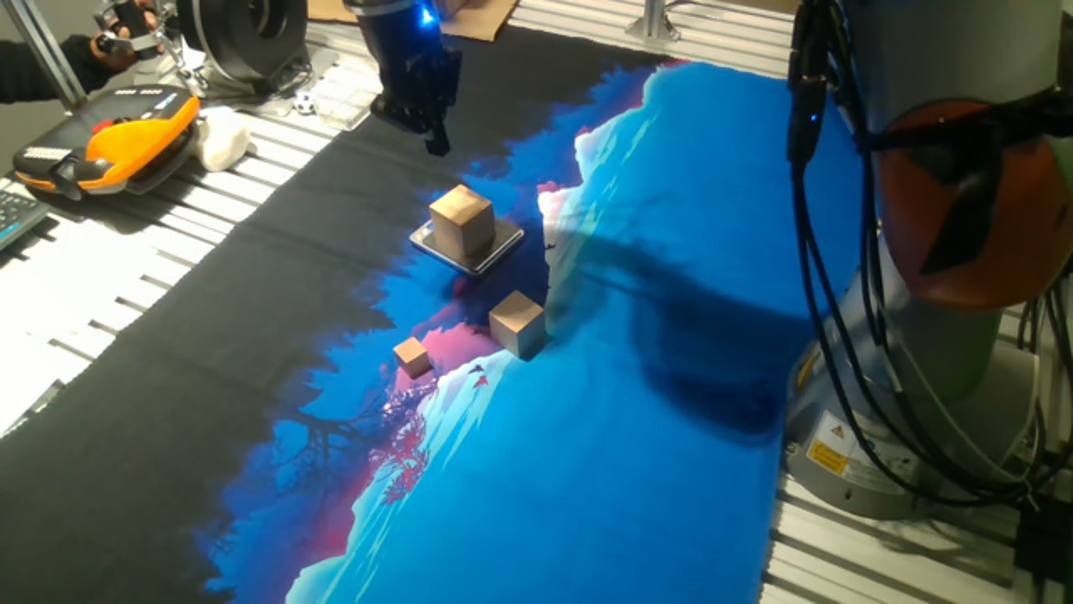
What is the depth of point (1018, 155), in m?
0.461
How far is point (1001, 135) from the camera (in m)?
0.460
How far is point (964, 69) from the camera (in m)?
0.458
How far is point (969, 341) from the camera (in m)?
0.541
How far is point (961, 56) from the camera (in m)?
0.457
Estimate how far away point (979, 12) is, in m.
0.445
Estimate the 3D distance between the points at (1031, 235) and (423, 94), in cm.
54.1
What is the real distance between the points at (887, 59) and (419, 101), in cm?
45.2
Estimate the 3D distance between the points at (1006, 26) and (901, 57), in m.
0.057
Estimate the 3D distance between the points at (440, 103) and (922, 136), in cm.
48.4
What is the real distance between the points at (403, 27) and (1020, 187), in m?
0.516
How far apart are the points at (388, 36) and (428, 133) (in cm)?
12.1
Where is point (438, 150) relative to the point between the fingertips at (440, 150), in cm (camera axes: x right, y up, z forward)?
0.0, -0.3, -1.5
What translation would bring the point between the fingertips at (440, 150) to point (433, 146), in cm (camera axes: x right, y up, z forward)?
-0.5, -0.1, -2.1
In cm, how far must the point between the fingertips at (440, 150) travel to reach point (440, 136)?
2.4
